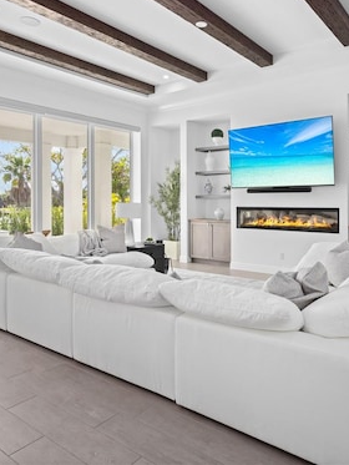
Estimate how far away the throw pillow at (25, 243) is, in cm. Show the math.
Edges: (8, 243), (43, 248)
True size: about 38.0 cm
Size in pixels = sqrt((43 - 8)^2 + (248 - 243)^2) = 35 px
Focal length: about 400 px
Depth = focal length * true size / size in pixels = 400 * 38.0 / 35 = 434.3 cm
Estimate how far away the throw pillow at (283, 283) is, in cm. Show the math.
Edges: (264, 282), (303, 294)
True size: about 21.7 cm
Size in pixels = sqrt((303 - 264)^2 + (294 - 282)^2) = 41 px
Depth = focal length * true size / size in pixels = 400 * 21.7 / 41 = 211.7 cm
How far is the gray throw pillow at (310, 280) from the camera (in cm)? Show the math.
Edges: (295, 278), (328, 278)
True size: about 17.9 cm
Size in pixels = 328 - 295 = 33 px
Depth = focal length * true size / size in pixels = 400 * 17.9 / 33 = 217.0 cm
